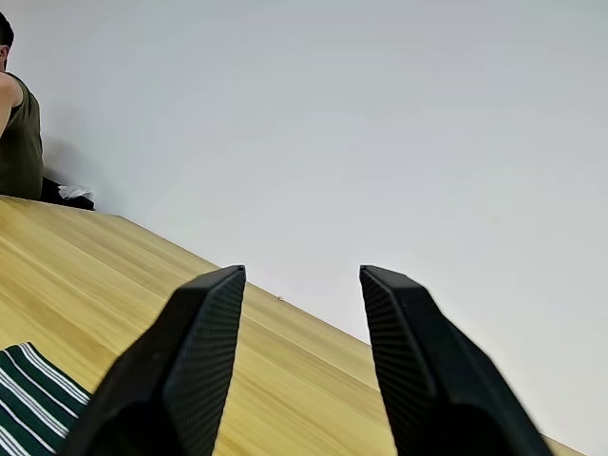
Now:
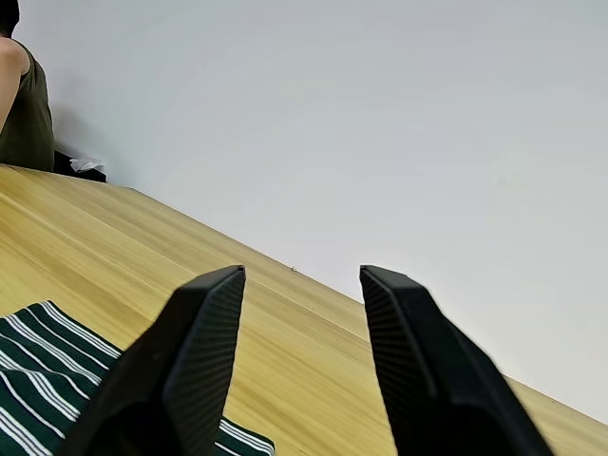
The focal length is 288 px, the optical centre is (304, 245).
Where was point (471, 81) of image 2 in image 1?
[448, 121]
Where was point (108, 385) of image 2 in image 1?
on the gripper
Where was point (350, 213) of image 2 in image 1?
[336, 243]
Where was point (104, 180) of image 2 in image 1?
[91, 207]
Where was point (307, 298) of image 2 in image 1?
[293, 331]
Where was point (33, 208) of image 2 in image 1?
[15, 240]
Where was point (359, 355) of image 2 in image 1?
[345, 394]
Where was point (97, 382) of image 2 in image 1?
[63, 432]
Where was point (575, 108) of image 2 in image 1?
[547, 147]
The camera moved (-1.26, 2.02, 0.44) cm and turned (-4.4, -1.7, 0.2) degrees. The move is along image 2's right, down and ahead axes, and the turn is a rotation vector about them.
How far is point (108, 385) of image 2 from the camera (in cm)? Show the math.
Match in image 1: it moves with the camera, so can't triangulate
Depth by eye ≈ 5.4 cm
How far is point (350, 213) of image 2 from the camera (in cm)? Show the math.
Match in image 1: (336, 243)
Lens distortion: small
Corrected for the turn = (336, 243) rotated by (4.4, 1.7, -0.2) degrees = (345, 221)
Parallax in y = 221 − 213 = 8 px, too small to triangulate
Depth by eye ≈ 74.5 cm
